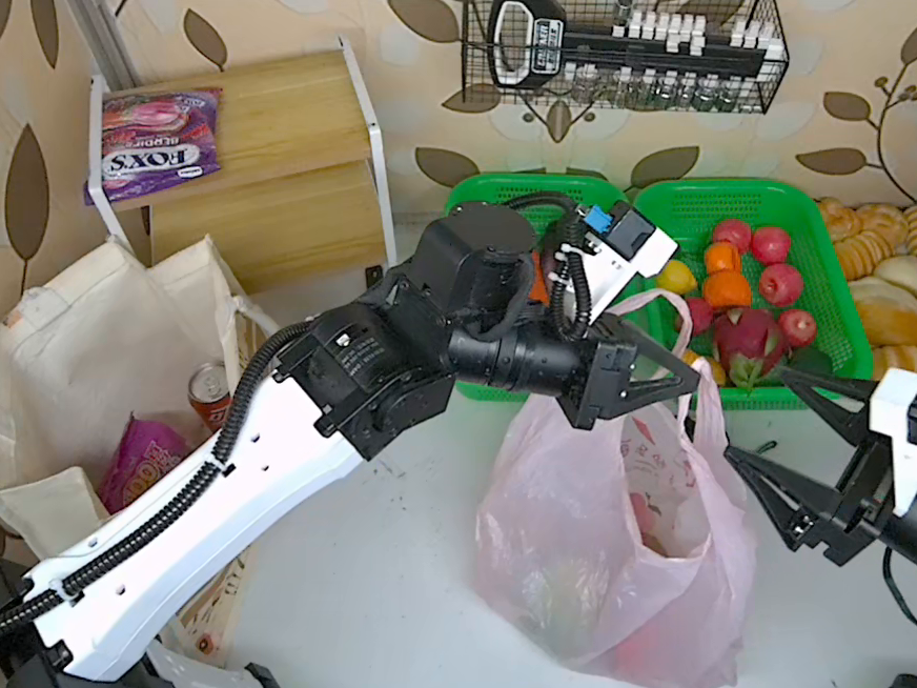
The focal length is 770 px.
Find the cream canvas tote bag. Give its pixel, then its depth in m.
(106, 348), 0.816 m
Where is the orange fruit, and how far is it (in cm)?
(724, 260), 111.4 cm
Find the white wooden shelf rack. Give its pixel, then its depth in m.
(299, 195), 1.038 m
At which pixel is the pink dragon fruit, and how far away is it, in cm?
(748, 342), 96.4 cm
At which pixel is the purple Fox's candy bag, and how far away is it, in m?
(151, 139), 0.814 m
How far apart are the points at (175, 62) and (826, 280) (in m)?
0.927
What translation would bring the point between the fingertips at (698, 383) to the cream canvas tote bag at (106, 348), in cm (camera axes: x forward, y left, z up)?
25.3, 56.2, 0.9
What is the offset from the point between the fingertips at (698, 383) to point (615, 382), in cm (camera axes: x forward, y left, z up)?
-6.4, 6.9, 0.8
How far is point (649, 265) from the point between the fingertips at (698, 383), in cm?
10.4
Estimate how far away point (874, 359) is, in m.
1.009
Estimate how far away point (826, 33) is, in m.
1.012
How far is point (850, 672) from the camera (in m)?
0.803
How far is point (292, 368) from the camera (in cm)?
45.4
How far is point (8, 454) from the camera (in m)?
0.677
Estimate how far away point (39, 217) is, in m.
0.916
